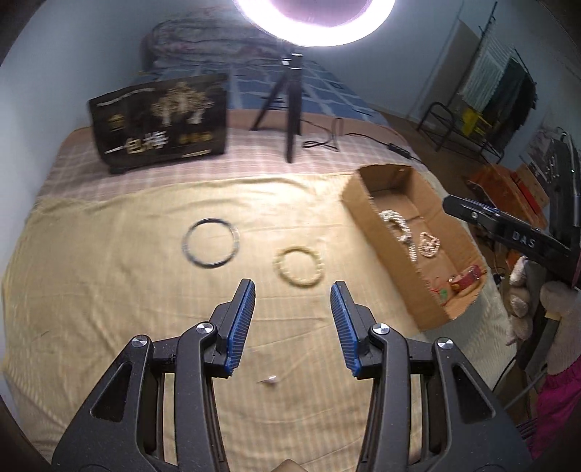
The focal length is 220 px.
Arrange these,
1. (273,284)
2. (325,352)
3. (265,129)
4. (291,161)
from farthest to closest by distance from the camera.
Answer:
(265,129), (291,161), (273,284), (325,352)

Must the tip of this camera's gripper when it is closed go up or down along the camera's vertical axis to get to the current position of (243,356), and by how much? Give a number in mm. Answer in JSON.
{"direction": "down", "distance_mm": 96}

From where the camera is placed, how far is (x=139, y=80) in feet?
2.021

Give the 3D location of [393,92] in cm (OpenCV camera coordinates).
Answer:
(94.0, -124.7, 161.3)

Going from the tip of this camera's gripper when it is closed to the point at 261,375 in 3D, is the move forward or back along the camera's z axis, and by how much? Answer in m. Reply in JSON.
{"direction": "forward", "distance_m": 0.062}

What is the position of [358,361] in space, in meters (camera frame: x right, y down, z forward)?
(0.023, 0.045, 0.065)

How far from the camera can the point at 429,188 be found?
35.9 centimetres

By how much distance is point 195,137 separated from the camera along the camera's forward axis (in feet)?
1.064

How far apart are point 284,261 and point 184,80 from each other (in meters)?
0.298

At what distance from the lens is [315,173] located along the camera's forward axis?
1.291 ft

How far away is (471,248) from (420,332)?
7.10 inches

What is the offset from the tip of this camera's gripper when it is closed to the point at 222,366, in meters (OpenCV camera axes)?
(-0.021, 0.008, -0.073)

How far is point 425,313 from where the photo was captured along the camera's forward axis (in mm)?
237

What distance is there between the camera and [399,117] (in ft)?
5.923

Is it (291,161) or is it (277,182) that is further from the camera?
(291,161)

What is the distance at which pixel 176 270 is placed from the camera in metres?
0.236

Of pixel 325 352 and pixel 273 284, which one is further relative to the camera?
pixel 273 284

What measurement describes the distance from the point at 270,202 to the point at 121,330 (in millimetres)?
264

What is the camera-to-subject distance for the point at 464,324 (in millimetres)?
266

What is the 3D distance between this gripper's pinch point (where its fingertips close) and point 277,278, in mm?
133

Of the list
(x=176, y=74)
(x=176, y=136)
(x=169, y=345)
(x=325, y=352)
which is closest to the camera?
(x=169, y=345)

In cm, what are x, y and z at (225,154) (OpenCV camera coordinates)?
(-11.8, -13.4, 37.8)

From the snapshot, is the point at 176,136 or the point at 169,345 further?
the point at 176,136

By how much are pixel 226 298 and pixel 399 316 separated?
22.5cm

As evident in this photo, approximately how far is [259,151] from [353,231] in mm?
225

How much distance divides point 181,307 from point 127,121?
0.288 m

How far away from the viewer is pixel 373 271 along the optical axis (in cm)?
29.4
